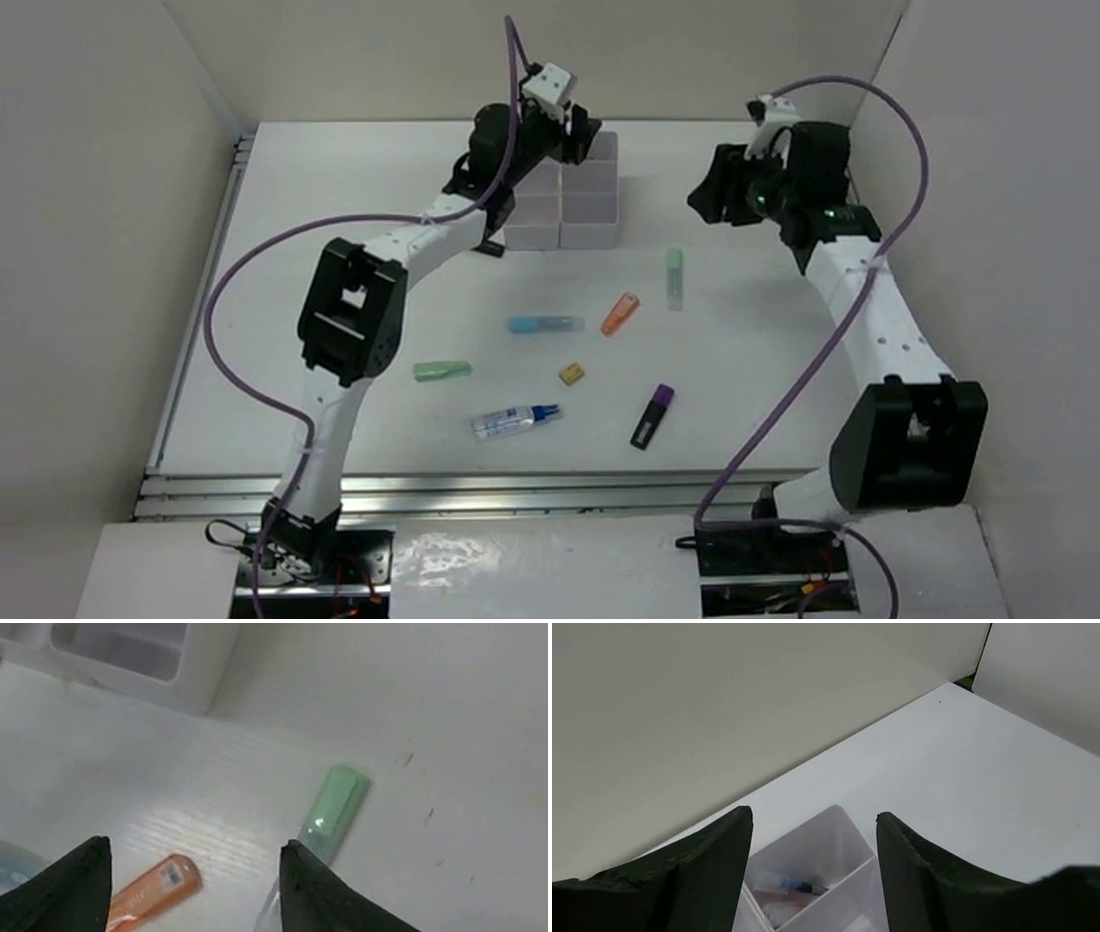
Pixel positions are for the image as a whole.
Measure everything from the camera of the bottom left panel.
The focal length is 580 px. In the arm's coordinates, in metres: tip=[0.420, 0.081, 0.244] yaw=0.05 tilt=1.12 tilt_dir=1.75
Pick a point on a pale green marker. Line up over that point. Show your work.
Pale green marker: pixel (323, 827)
Going straight down, the gripper lands at: (307, 888)
Offset right in the image ~ 0.013 m
Offset up in the image ~ 0.036 m
Image right, in the arm's axes = (cos(yaw), sin(yaw)) = (cos(0.05), sin(0.05)) = (0.999, 0.050)
Image up, in the arm's axes = (-sin(yaw), cos(yaw)) = (-0.050, 0.999)
Move = offset right * image right + offset up * image up = 0.013 * (0.999, 0.050) + 0.036 * (-0.050, 0.999) = (0.011, 0.037) m
Goal = tip + move = (0.420, 0.081) + (0.011, 0.037) = (0.431, 0.118) m
Length of the move = sqrt(0.011**2 + 0.037**2) = 0.039 m
Lined up before the move (within 0.02 m)? 0.039 >= 0.02, so no
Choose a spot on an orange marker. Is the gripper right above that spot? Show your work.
Orange marker: pixel (152, 892)
Going straight down, the gripper lands at: (307, 888)
Offset right in the image ~ -0.099 m
Offset up in the image ~ -0.003 m
Image right, in the arm's axes = (cos(yaw), sin(yaw)) = (cos(0.05), sin(0.05)) = (0.999, 0.050)
Image up, in the arm's axes = (-sin(yaw), cos(yaw)) = (-0.050, 0.999)
Move = offset right * image right + offset up * image up = -0.099 * (0.999, 0.050) + (-0.003) * (-0.050, 0.999) = (-0.099, -0.008) m
Goal = tip + move = (0.420, 0.081) + (-0.099, -0.008) = (0.321, 0.073) m
Length of the move = sqrt((-0.099)**2 + (-0.008)**2) = 0.099 m
Lined up (within 0.02 m)? 0.099 >= 0.02, so no
